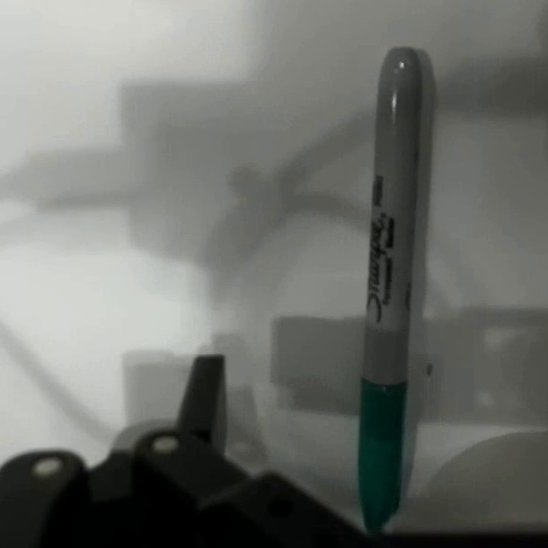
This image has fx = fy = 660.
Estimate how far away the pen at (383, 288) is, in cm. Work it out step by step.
Real size ≈ 1.2 cm
Edges: (367, 288), (410, 290)
Apparent size = √((410 - 367)² + (290 - 288)²) = 43 px
Distance = focal length × real size / apparent size = 660 × 1.2 / 43 = 18.4 cm
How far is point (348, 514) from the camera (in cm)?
21.7
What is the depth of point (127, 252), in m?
0.18
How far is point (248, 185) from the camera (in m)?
0.18
